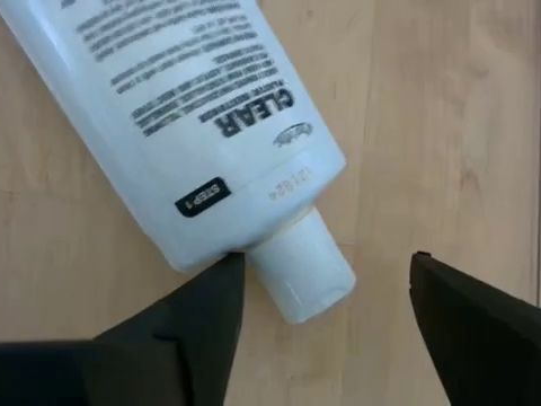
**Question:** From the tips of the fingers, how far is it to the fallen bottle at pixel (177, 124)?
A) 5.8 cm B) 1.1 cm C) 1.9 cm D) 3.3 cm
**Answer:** A

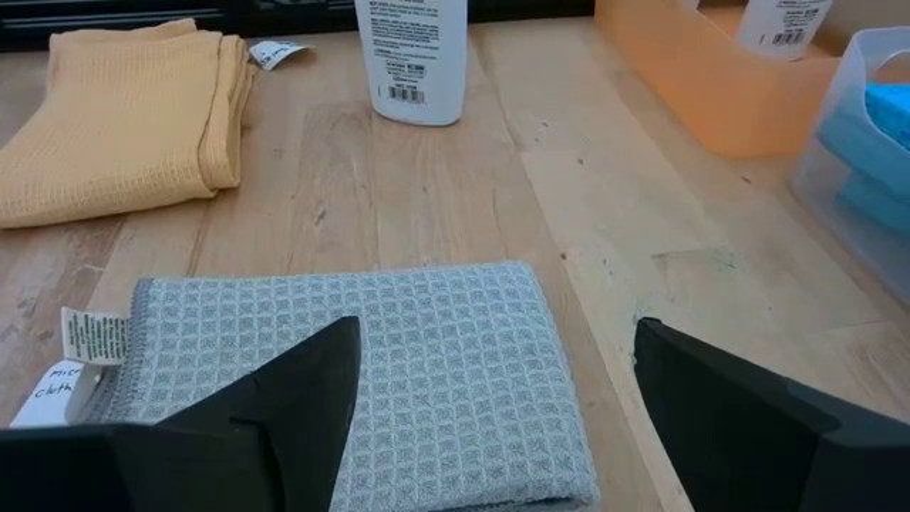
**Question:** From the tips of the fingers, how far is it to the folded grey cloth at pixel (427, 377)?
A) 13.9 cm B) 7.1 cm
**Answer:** B

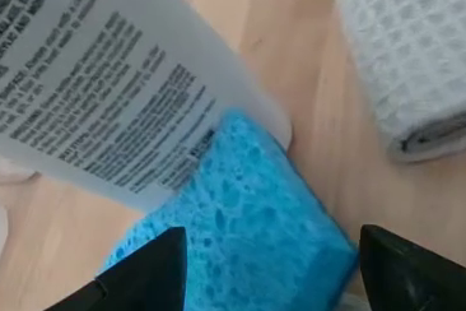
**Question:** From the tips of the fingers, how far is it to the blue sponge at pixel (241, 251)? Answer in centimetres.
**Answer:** 1.8 cm

